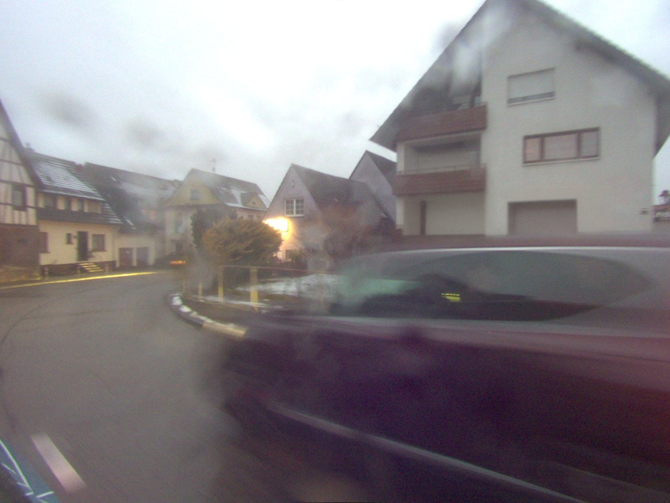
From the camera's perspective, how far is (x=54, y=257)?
1180 inches

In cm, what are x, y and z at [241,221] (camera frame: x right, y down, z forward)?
(-388, -123, 1744)

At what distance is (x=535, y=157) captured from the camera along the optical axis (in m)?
18.4

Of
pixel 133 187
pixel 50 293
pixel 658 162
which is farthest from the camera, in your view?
pixel 133 187

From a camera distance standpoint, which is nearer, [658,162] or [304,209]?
[658,162]

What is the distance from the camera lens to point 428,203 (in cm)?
2242

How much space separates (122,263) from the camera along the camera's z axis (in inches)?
1488

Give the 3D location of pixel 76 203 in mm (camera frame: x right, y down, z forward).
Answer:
(-19617, -3523, 32148)

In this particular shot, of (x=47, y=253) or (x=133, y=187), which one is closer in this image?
(x=47, y=253)

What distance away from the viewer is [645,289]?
69.8 inches

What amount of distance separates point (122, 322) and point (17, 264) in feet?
54.6

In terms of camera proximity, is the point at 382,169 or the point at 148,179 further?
the point at 148,179

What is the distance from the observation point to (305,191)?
90.4 feet

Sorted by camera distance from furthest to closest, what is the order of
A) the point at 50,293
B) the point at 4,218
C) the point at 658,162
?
the point at 4,218 > the point at 50,293 > the point at 658,162

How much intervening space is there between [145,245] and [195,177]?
424 inches

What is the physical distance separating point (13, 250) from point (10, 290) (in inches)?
198

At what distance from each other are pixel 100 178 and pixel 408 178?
37.2 m

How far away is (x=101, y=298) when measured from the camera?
1618cm

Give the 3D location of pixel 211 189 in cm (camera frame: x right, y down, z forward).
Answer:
(-1386, -677, 4720)

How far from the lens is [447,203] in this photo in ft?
71.8

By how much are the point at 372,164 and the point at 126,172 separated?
30797 millimetres

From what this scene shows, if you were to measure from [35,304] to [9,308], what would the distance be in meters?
1.08

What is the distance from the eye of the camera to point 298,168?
92.6 feet
